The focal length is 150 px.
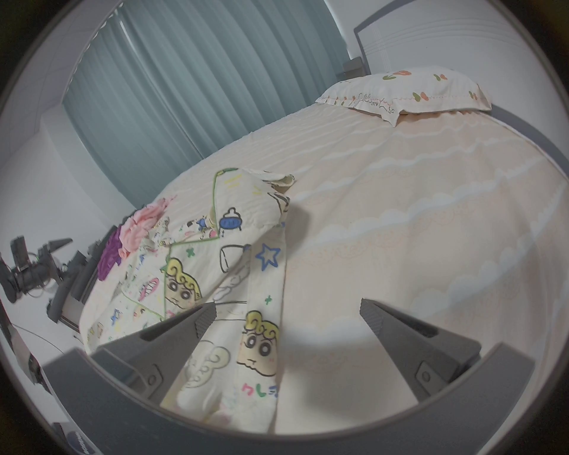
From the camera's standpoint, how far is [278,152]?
1.185 feet

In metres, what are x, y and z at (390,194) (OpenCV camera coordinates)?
(0.106, -0.033, 0.133)

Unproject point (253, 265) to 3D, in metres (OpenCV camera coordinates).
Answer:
(-0.026, 0.032, 0.127)

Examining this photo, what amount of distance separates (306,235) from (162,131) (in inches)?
77.02

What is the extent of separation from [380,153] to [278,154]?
231 mm

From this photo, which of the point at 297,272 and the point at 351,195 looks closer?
the point at 297,272

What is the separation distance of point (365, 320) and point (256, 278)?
87 millimetres

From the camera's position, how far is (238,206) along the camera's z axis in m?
0.12

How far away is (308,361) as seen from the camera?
0.08 meters

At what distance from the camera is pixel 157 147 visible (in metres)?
1.30

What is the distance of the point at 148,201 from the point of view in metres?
1.84

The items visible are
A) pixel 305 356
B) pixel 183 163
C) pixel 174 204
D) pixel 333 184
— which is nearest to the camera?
pixel 305 356

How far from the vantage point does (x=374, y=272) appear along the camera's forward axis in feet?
0.32

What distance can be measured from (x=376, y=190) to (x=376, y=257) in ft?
0.26

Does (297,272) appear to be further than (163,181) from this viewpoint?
No

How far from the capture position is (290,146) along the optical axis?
1.160 ft

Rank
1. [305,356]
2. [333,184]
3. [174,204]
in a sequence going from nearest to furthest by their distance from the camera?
1. [305,356]
2. [333,184]
3. [174,204]

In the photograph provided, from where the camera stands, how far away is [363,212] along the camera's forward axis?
0.13m

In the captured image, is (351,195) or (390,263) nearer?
(390,263)

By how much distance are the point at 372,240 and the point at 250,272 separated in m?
0.10

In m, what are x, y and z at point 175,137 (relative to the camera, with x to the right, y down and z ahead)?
(-1.133, -0.939, 1.251)

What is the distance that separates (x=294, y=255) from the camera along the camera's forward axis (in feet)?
0.44

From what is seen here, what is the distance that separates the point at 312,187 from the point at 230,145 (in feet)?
3.38
